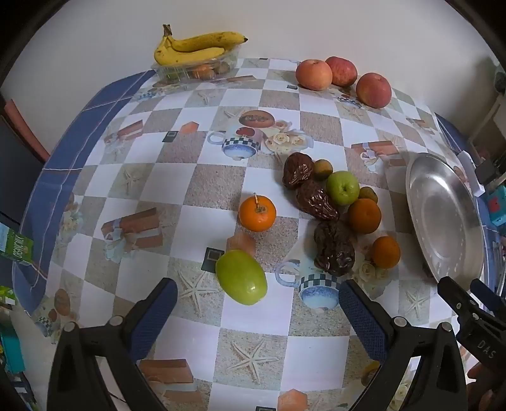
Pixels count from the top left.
If the photo were rotated 180 degrees, would the orange @ [364, 213] be to the left or right of the green fruit @ [241, 277]? left
Suppose the image is cut down the middle and the two halves trade places. Would the small yellow fruit @ [366, 192] then sit in the right-hand half? no
Starting at the green fruit @ [241, 277] and applying the offset to the small yellow fruit @ [366, 192] twice, on which side of the small yellow fruit @ [366, 192] do you land, right or left? right
